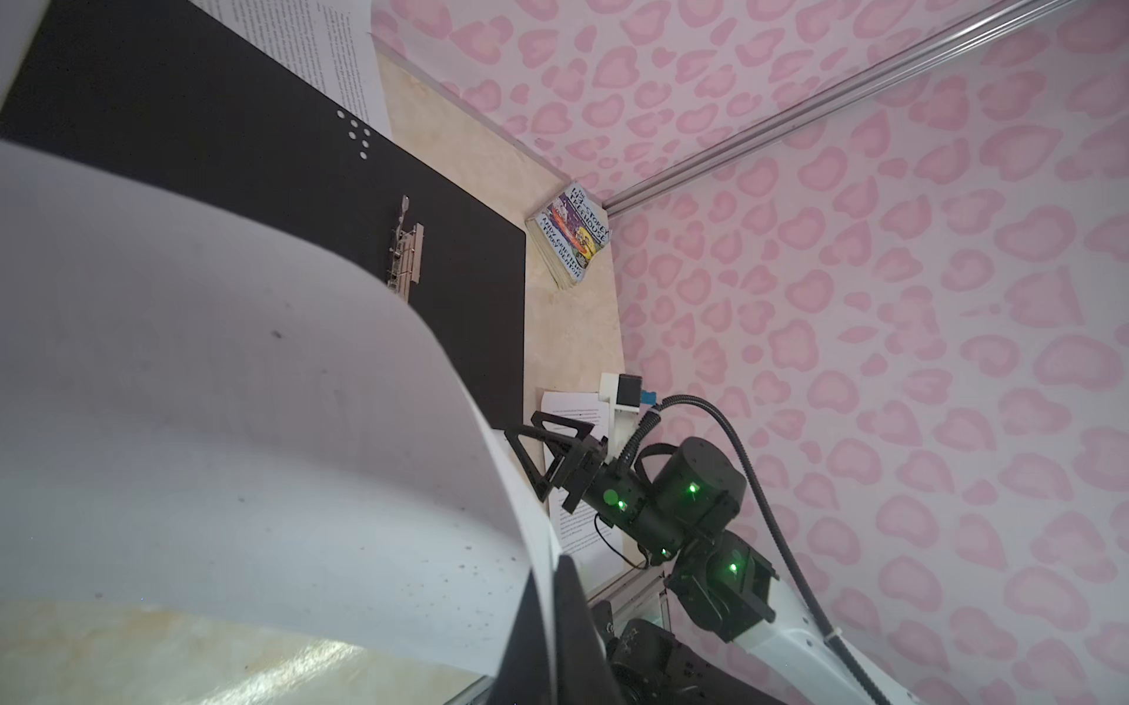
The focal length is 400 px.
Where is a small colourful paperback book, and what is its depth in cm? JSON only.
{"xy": [571, 235], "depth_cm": 71.8}
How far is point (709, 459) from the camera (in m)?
0.377
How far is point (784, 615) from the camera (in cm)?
36.3
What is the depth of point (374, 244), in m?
0.438
